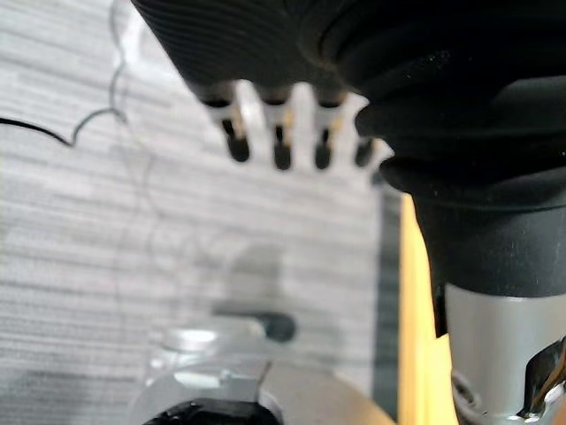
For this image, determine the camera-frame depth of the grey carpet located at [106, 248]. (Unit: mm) Approximately 524 mm.
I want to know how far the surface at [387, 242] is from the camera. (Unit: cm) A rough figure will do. Roughly 69 cm.
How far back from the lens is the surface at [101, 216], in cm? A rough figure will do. It's about 53 cm away.
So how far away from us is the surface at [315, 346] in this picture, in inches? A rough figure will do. About 23 in from the camera.
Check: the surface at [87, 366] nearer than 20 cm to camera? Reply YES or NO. NO
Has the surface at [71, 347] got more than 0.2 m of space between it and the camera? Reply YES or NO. YES
